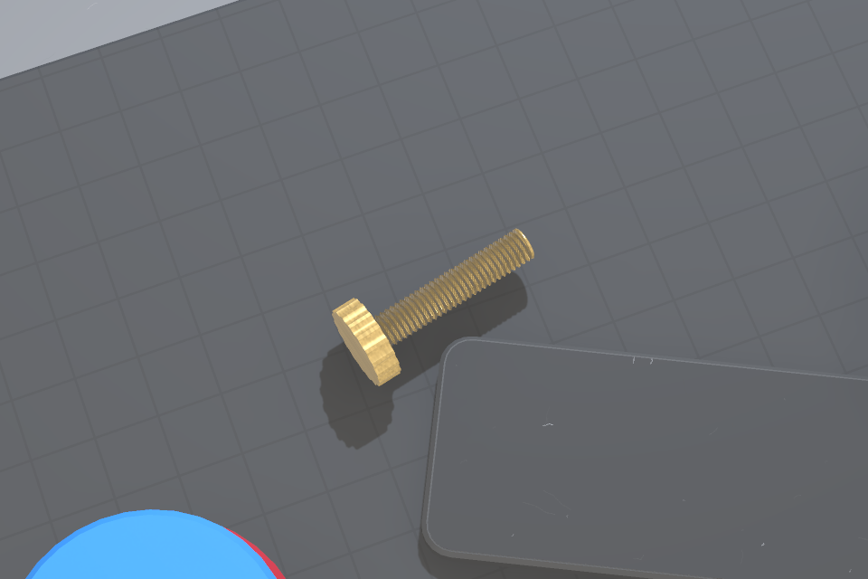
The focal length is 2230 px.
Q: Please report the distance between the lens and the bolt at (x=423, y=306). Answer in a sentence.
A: The bolt at (x=423, y=306) has a depth from the camera of 72.5 cm.
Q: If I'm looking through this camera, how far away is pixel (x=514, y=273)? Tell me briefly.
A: The photo places pixel (x=514, y=273) at a depth of 74.8 cm.
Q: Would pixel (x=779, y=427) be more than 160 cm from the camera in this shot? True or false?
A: false
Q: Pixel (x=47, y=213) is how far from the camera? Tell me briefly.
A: Along the camera's viewing axis, pixel (x=47, y=213) is 75.5 cm out.
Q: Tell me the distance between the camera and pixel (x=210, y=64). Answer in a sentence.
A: In this image, the depth of pixel (x=210, y=64) is roughly 77.5 cm.
